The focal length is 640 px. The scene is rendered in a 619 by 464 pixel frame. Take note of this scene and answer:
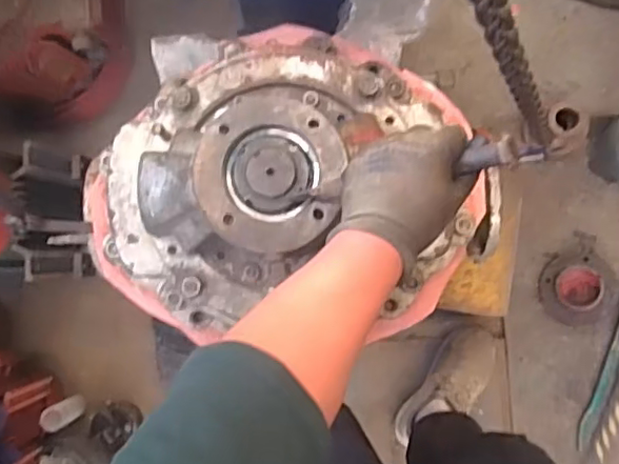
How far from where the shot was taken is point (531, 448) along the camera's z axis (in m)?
0.846

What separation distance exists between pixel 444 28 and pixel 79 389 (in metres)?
1.137

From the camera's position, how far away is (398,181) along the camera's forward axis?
1.703 ft

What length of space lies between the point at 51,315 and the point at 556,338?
1112 millimetres

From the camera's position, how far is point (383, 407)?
139.2 centimetres

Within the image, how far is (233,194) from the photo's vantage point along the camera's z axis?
65.7cm

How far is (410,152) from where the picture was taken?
20.40 inches

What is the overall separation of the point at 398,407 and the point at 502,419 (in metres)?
0.225

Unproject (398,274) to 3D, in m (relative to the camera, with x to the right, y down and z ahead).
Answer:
(0.071, 0.033, 0.507)

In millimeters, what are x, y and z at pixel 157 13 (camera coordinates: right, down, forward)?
(-359, -516, 1506)

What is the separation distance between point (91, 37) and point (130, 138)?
1.379 ft

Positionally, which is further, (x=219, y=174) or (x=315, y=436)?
(x=219, y=174)

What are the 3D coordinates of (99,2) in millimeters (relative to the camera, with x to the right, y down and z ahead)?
(-368, -402, 1119)

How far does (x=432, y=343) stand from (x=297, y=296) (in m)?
0.969

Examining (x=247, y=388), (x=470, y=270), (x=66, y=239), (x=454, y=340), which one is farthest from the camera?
(x=454, y=340)

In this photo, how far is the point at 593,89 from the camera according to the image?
1.372m

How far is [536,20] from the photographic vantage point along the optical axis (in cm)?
142.5

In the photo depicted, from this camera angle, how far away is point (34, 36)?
1178 millimetres

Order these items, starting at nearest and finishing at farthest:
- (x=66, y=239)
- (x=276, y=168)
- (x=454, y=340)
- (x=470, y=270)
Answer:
1. (x=276, y=168)
2. (x=66, y=239)
3. (x=470, y=270)
4. (x=454, y=340)

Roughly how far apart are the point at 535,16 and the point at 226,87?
3.095ft

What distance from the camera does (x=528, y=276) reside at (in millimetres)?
1361

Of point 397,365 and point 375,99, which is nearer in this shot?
point 375,99

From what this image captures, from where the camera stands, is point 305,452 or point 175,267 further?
point 175,267
